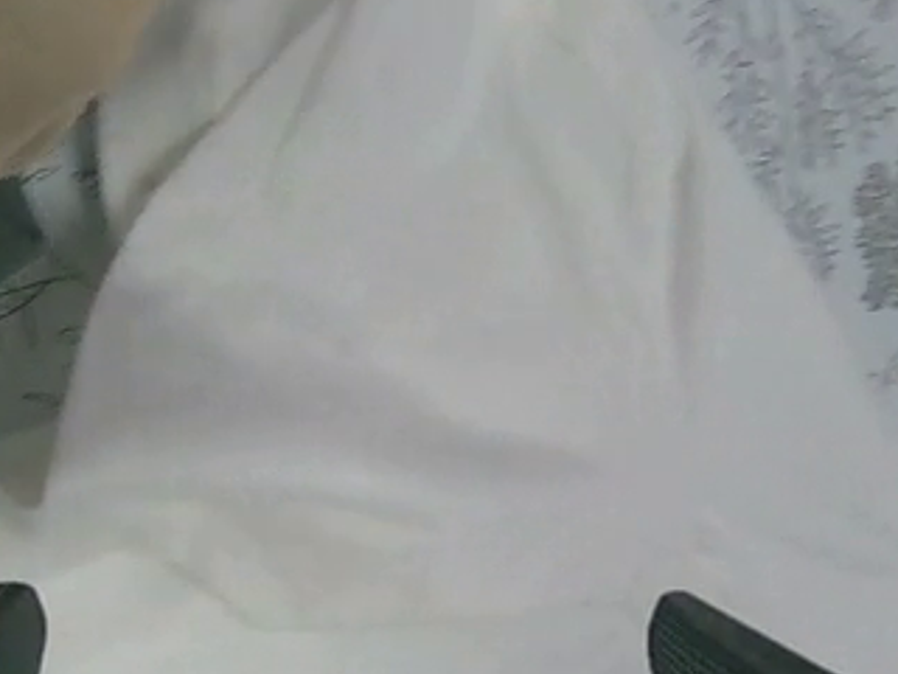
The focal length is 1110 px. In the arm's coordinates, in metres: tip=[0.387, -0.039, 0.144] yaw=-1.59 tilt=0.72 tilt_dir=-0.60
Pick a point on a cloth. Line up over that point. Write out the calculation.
Cloth: at (464, 360)
Where the gripper would land: (107, 416)
Offset right in the image: about 0.094 m
Offset up in the image: about 0.007 m
Image right, in the arm's axes = (cos(yaw), sin(yaw)) = (cos(-1.59), sin(-1.59)) = (-0.019, -1.000)
Image up, in the arm's axes = (-sin(yaw), cos(yaw)) = (1.000, -0.019)
Move = offset right * image right + offset up * image up = 0.094 * (-0.019, -1.000) + 0.007 * (1.000, -0.019) = (0.005, -0.094) m
Goal = tip + move = (0.387, -0.039) + (0.005, -0.094) = (0.392, -0.133) m
Distance to move = sqrt(0.005^2 + (-0.094)^2) = 0.094 m
Lined up before moving (within 0.02 m)? 0.094 >= 0.02, so no
